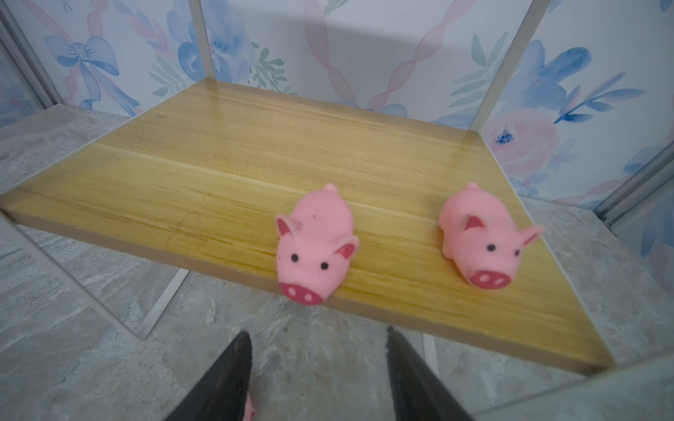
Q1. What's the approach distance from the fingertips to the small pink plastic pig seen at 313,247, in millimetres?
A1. ~10 millimetres

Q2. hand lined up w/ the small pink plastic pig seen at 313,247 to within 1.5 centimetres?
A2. No

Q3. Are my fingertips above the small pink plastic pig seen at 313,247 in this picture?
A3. No

